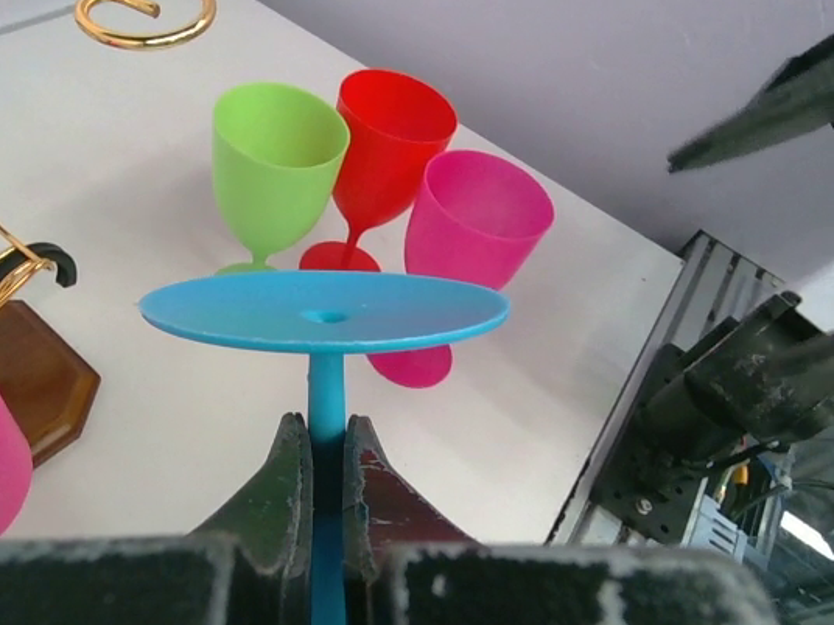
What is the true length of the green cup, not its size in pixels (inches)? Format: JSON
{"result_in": 4.2}
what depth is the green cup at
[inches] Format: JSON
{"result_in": 16.0}
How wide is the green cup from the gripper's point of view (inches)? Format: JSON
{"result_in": 3.0}
